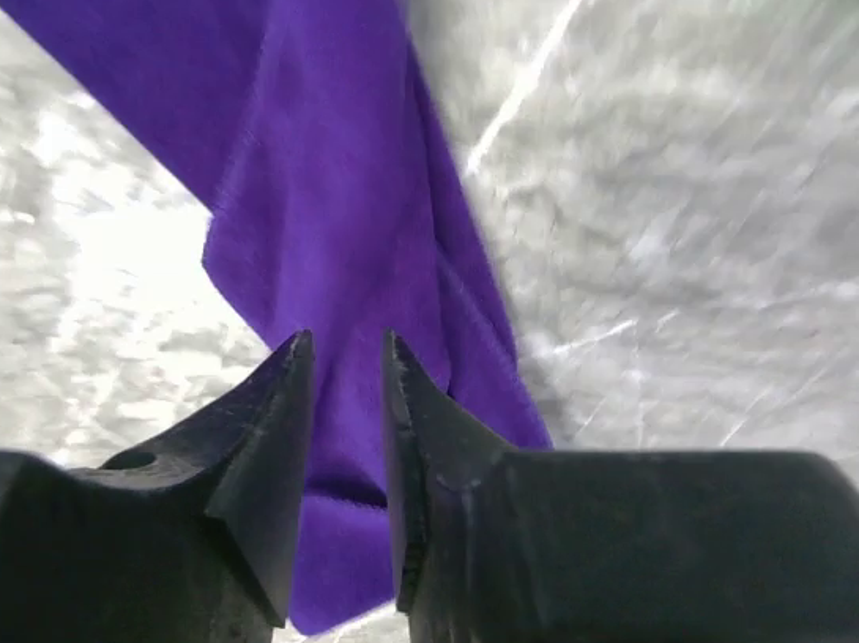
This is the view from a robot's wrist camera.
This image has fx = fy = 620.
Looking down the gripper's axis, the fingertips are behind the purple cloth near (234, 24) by 124 mm.
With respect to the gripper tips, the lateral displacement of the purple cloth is 43 mm left.
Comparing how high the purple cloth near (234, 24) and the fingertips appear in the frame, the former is higher.
